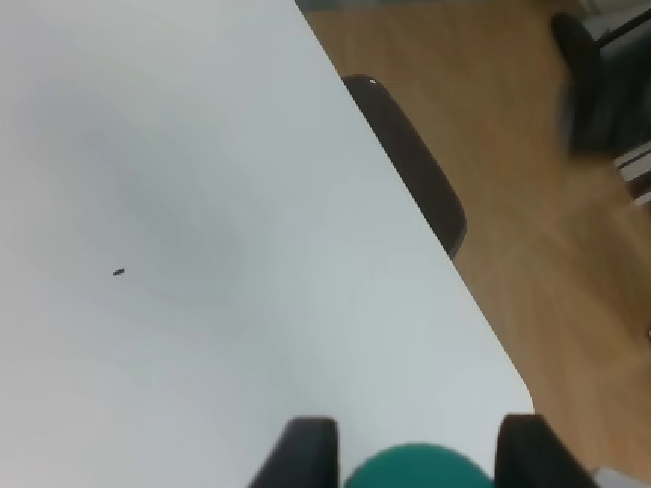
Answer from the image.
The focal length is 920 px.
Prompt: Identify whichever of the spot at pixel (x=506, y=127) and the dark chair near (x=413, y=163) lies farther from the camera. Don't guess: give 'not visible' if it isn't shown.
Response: the spot at pixel (x=506, y=127)

